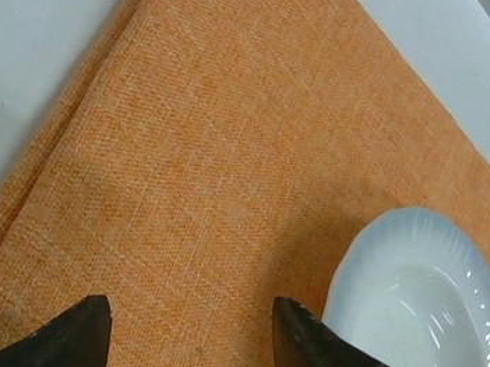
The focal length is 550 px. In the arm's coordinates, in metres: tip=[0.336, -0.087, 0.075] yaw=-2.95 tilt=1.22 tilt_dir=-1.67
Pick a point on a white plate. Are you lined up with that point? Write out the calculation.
White plate: at (416, 300)
Going straight down, the gripper lands at: (93, 325)
Offset right in the picture: about 0.186 m
Offset up in the picture: about 0.022 m
Picture right, in the arm's axes = (cos(yaw), sin(yaw)) = (cos(-2.95), sin(-2.95)) = (-0.982, -0.190)
Picture up, in the arm's axes = (-sin(yaw), cos(yaw)) = (0.190, -0.982)
Move = offset right * picture right + offset up * picture up = 0.186 * (-0.982, -0.190) + 0.022 * (0.190, -0.982) = (-0.178, -0.057) m
Target = tip + move = (0.336, -0.087) + (-0.178, -0.057) = (0.158, -0.144) m
Distance to move = sqrt((-0.178)^2 + (-0.057)^2) = 0.187 m
Lined up (within 0.02 m)? 0.187 >= 0.02, so no
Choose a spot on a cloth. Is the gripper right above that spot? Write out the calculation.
Cloth: at (239, 122)
Going straight down, the gripper lands at: (93, 325)
Offset right in the picture: about 0.064 m
Offset up in the picture: about 0.097 m
Picture right, in the arm's axes = (cos(yaw), sin(yaw)) = (cos(-2.95), sin(-2.95)) = (-0.982, -0.190)
Picture up, in the arm's axes = (-sin(yaw), cos(yaw)) = (0.190, -0.982)
Move = offset right * picture right + offset up * picture up = 0.064 * (-0.982, -0.190) + 0.097 * (0.190, -0.982) = (-0.044, -0.107) m
Target = tip + move = (0.336, -0.087) + (-0.044, -0.107) = (0.292, -0.194) m
Distance to move = sqrt((-0.044)^2 + (-0.107)^2) = 0.116 m
Lined up (within 0.02 m)? 0.116 >= 0.02, so no
